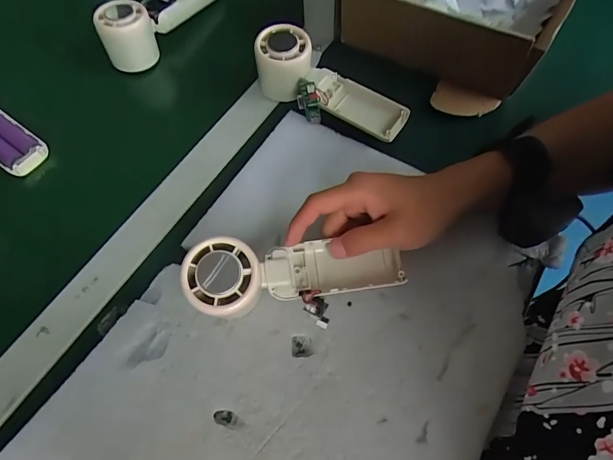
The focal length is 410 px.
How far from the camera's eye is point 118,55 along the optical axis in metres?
0.456

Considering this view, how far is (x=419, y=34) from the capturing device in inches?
15.76

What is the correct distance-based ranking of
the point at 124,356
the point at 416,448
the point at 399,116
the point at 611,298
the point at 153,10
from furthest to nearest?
the point at 153,10 → the point at 399,116 → the point at 124,356 → the point at 416,448 → the point at 611,298

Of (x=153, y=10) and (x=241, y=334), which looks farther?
(x=153, y=10)

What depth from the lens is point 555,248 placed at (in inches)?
13.76

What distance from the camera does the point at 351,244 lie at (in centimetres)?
31.2

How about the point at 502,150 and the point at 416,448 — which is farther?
the point at 502,150

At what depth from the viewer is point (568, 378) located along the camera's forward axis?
246mm

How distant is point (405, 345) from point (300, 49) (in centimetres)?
29.6

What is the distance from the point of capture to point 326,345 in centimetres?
32.4

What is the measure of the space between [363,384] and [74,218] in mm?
396

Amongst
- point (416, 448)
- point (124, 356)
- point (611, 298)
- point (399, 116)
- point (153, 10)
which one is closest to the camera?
point (611, 298)

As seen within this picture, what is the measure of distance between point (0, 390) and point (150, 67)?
357mm

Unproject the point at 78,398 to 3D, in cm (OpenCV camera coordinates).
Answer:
(-16.7, 12.4, 30.2)

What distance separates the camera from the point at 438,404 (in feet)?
0.978

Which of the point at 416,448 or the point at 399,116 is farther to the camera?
the point at 399,116

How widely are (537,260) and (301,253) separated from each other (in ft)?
0.655

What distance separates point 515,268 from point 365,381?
157mm

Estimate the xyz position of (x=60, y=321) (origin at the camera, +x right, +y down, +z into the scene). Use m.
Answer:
(-0.205, 0.076, 0.343)

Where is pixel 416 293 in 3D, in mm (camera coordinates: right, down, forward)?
(88, 51, 330)

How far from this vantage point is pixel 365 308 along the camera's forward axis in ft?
1.083

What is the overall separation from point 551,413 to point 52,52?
0.598 metres

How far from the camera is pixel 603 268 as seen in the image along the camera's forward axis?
239 millimetres
